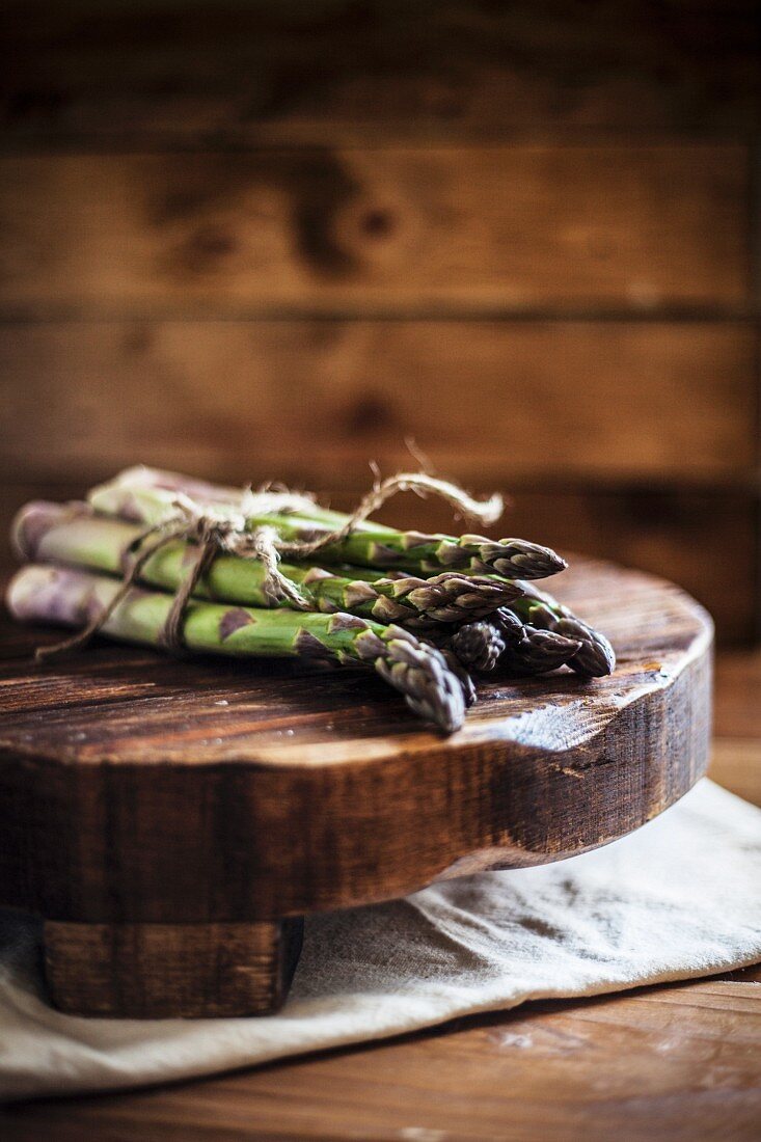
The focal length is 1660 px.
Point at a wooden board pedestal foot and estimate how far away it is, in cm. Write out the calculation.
Position in the image: (171, 968)
Endpoints: (46, 970), (295, 966)
Apparent size = sqrt((295 - 46)^2 + (970 - 966)^2) = 249 px
Physical size ≈ 6.6 cm
Depth = focal length * physical size / apparent size = 1660 * 6.6 / 249 = 44.0 cm
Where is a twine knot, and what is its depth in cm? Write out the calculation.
Position in the image: (254, 544)
Endpoints: (35, 653), (498, 495)
Apparent size = sqrt((498 - 35)^2 + (653 - 495)^2) = 489 px
Physical size ≈ 15.7 cm
Depth = focal length * physical size / apparent size = 1660 * 15.7 / 489 = 53.3 cm
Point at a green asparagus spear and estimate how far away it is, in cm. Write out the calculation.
Position in the image: (249, 575)
Endpoints: (12, 532), (510, 600)
Apparent size = sqrt((510 - 12)^2 + (600 - 532)^2) = 503 px
Physical size ≈ 15.8 cm
Depth = focal length * physical size / apparent size = 1660 * 15.8 / 503 = 52.1 cm
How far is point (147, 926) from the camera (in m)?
0.43
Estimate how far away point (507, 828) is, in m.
0.45
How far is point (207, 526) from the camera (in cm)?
53.5
